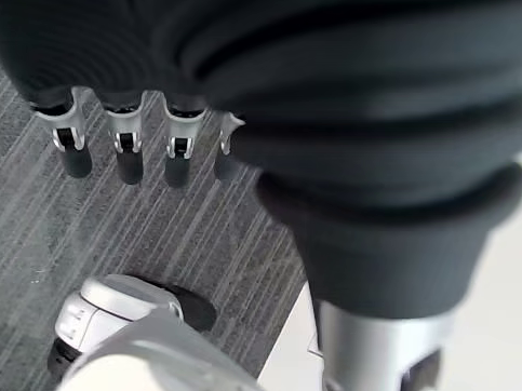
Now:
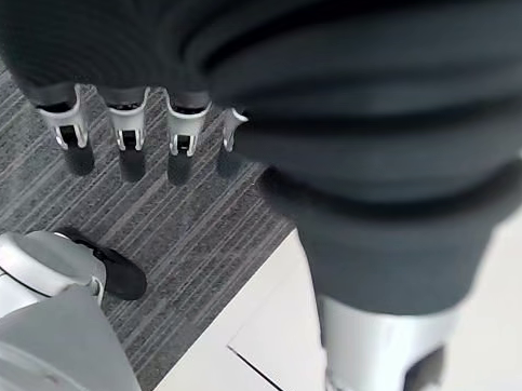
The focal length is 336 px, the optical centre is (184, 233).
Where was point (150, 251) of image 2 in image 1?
[208, 276]
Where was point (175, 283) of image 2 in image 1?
[238, 301]
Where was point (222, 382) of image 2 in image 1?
[316, 387]
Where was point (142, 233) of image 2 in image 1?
[197, 262]
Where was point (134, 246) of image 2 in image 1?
[193, 276]
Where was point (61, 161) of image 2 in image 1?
[110, 214]
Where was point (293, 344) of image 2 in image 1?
hidden
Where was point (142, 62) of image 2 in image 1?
on the gripper
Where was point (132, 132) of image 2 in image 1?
on the gripper
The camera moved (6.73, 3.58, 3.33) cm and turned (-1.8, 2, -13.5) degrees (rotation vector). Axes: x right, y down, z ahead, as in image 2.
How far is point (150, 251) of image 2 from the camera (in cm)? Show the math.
Same point in image 1: (208, 276)
Lens distortion: small
With the camera's turn undone = (208, 276) rotated by (1.8, -2, 13.5) degrees = (187, 268)
Shift in x = 187 - 150 = 37 px
Pixels from centre = 187 - 184 = 3 px
Depth = (focal length * move right - pixels from centre * move ahead) / shift = (336 * 6.73 - 3 * 3.33) / 37 = (2261.28 - 9.99) / 37 = 2251.29 / 37 = 60.8 cm
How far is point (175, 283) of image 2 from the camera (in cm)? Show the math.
Same point in image 1: (238, 301)
Lens distortion: small
With the camera's turn undone = (238, 301) rotated by (1.8, -2, 13.5) degrees = (210, 299)
Shift in x = 210 - 175 = 35 px
Pixels from centre = 210 - 184 = 26 px
Depth = (focal length * move right - pixels from centre * move ahead) / shift = (336 * 6.73 - 26 * 3.33) / 35 = (2261.28 - 86.58) / 35 = 2174.7 / 35 = 62.1 cm
